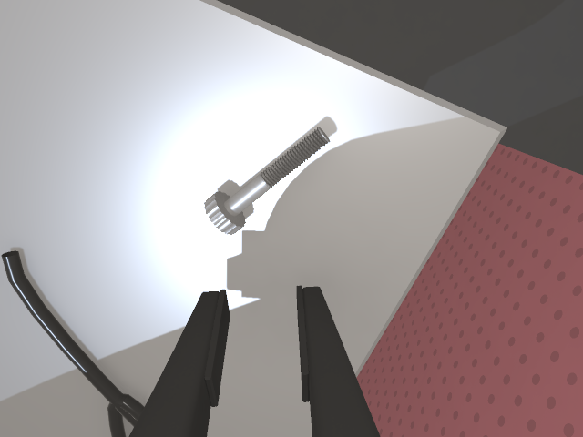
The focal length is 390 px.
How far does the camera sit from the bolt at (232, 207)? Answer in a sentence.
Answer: That's 0.123 metres.
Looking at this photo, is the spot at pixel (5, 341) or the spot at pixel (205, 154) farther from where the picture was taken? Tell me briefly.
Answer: The spot at pixel (5, 341), I'd say.
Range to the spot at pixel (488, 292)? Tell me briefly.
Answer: Estimated at 0.648 metres.
